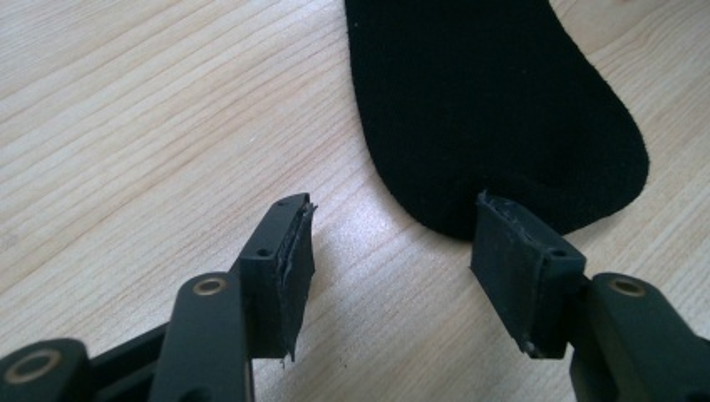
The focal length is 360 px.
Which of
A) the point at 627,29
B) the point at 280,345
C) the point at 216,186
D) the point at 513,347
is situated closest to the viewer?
the point at 280,345

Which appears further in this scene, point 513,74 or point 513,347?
point 513,74

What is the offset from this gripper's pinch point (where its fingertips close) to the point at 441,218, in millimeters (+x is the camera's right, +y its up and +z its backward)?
(15, 3, 10)

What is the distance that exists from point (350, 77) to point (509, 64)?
0.06 m

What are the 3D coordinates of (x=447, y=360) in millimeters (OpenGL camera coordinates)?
(26, -46, -103)

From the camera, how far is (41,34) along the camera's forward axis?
15.6cm

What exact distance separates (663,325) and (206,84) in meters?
0.15

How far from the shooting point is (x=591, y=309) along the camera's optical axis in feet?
0.20

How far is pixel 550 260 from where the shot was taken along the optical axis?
66mm

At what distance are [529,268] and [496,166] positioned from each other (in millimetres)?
48

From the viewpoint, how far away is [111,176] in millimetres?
129

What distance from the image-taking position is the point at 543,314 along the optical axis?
0.227 feet

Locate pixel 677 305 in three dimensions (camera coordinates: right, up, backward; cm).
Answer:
(9.6, -3.1, -10.7)

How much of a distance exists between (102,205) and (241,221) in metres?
0.05

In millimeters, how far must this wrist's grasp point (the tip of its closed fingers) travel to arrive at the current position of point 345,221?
14

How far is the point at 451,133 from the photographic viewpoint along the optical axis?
0.390 ft

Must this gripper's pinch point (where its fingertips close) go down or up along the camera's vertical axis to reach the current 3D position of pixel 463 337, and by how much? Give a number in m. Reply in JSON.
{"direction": "down", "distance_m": 0.032}

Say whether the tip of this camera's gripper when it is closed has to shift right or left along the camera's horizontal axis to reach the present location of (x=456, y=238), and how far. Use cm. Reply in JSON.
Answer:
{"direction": "right", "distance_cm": 2.0}

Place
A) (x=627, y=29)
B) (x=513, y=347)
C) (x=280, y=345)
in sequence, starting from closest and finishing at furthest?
(x=280, y=345), (x=513, y=347), (x=627, y=29)

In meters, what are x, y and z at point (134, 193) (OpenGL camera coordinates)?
(-0.077, 0.003, -0.126)

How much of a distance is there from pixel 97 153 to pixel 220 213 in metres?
0.06

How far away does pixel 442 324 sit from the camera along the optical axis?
0.351 feet

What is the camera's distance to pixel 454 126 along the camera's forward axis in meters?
0.12

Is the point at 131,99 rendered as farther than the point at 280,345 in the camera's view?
Yes

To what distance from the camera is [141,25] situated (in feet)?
0.51

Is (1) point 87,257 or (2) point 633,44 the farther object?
(2) point 633,44

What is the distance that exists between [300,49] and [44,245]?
11.5cm
